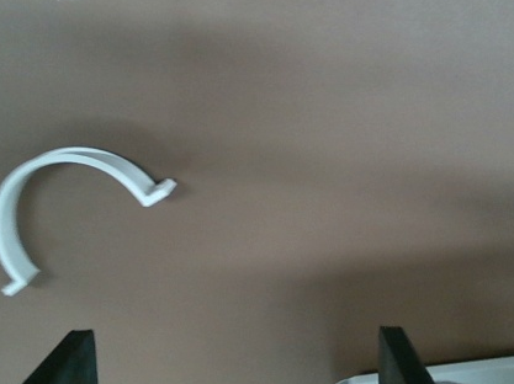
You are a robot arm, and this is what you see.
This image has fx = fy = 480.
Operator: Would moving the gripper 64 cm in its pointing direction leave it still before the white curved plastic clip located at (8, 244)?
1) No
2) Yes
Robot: 1
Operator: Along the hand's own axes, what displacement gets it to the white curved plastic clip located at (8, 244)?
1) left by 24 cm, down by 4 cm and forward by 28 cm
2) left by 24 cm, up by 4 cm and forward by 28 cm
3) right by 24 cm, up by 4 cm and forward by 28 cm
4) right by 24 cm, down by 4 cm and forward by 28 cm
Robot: 1
